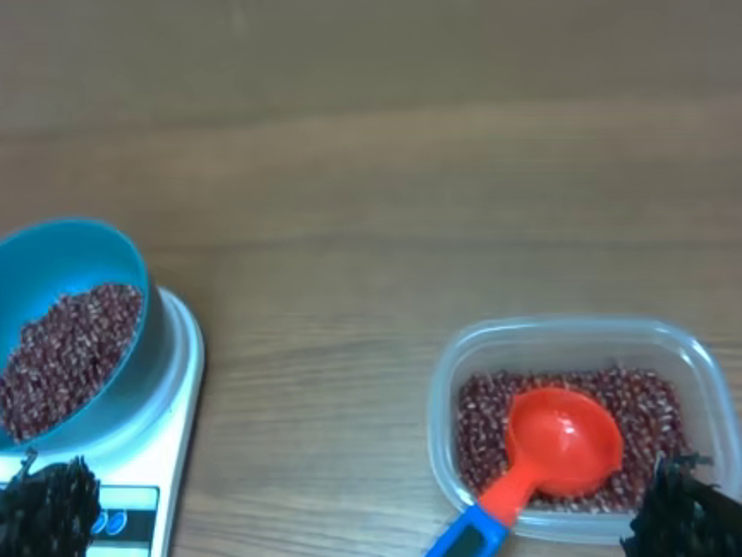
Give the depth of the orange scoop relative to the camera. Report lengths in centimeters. 34.1 cm from the camera.
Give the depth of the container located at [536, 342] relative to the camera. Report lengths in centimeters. 34.0 cm from the camera.
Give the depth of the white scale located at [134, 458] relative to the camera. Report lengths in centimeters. 38.7 cm from the camera.
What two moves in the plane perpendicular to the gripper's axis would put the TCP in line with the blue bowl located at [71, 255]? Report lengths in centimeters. In gripper coordinates, pointing the fingers straight at the blue bowl located at [71, 255] calls for a shift of 23.0 cm to the left and 7.9 cm down.
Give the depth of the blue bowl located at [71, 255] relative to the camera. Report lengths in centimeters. 41.8 cm from the camera.
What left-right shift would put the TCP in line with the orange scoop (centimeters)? 11.4 cm to the right to line up with the orange scoop.
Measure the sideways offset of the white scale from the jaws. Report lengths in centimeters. Looks like 16.8 cm to the left.
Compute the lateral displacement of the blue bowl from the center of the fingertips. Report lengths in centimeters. Roughly 23.0 cm to the left.
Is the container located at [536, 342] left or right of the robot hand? I'd say right.
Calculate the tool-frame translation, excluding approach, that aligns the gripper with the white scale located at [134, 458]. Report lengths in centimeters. In the tool frame, pointing the fingers straight at the white scale located at [134, 458] calls for a shift of 16.8 cm to the left and 19.6 cm down.
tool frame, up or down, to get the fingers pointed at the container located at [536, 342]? For pointing at the container located at [536, 342], the required vertical shift in gripper coordinates is down.
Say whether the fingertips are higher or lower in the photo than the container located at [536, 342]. In the photo, the fingertips appear lower than the container located at [536, 342].
